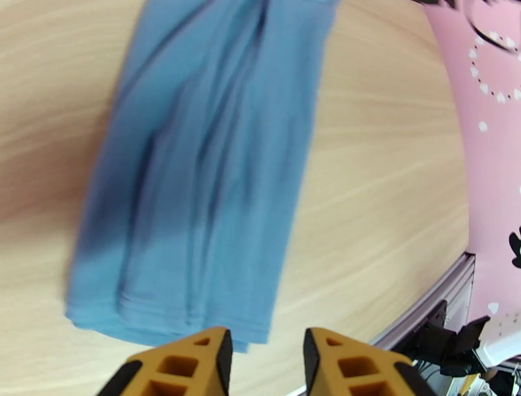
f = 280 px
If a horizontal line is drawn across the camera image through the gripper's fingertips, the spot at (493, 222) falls above it.
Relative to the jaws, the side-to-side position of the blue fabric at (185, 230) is 5.3 centimetres to the left.
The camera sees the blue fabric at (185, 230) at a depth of 17.4 centimetres.
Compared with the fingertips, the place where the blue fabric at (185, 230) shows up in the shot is higher.
